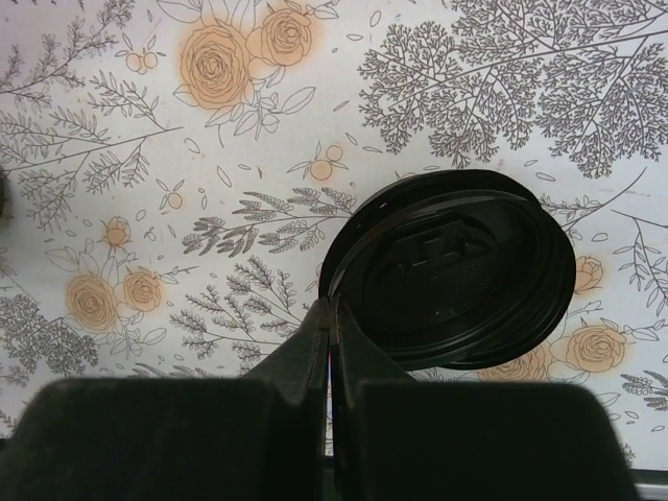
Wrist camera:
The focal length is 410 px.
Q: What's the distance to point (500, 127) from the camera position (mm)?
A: It's 191 millimetres away.
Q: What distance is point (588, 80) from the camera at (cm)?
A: Maybe 17.8 centimetres.
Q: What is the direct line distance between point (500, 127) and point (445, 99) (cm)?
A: That's roughly 2.9 centimetres.
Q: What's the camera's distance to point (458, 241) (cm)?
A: It's about 16.8 centimetres away.
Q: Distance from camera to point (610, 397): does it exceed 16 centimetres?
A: yes
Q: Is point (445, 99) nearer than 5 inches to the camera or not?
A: no
